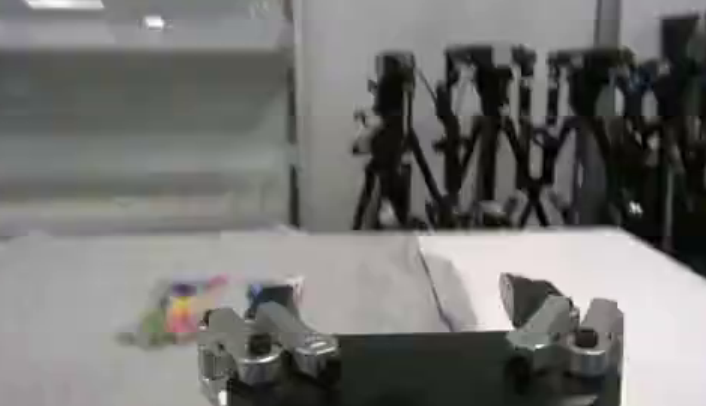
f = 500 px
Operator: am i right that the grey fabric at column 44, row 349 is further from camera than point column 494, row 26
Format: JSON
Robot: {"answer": false}
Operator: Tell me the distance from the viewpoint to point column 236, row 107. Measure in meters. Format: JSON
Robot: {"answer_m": 1.402}
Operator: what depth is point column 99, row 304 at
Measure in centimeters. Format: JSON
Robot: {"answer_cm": 49.9}
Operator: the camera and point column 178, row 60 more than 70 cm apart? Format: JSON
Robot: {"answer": true}
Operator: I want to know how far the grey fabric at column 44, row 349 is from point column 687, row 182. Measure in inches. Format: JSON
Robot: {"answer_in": 54.6}
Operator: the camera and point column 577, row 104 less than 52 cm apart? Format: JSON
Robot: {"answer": false}
